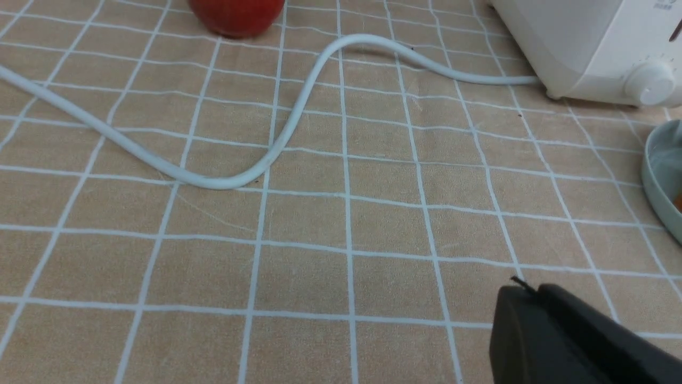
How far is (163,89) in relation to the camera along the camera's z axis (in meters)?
0.319

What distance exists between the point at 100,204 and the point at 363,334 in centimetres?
14.8

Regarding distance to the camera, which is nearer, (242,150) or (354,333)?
(354,333)

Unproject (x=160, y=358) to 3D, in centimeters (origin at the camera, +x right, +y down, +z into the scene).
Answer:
(-7.6, 6.7, 20.1)

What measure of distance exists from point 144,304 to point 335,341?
0.286 ft

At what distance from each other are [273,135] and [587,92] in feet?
0.811

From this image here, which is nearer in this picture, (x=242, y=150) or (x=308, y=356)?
(x=308, y=356)

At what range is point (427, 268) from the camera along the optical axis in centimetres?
26.2

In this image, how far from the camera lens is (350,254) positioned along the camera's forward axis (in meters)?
0.257

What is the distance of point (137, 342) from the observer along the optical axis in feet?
0.667

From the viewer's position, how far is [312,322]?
0.741ft

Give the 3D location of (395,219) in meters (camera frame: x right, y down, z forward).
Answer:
(0.030, 0.012, 0.281)

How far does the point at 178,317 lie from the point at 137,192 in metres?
0.079

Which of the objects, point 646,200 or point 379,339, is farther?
point 646,200

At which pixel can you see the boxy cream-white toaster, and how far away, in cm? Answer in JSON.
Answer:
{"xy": [596, 48], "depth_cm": 33.6}

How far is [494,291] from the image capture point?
260 millimetres

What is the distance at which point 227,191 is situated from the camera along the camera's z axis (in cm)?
27.1

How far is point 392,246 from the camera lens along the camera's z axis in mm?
267
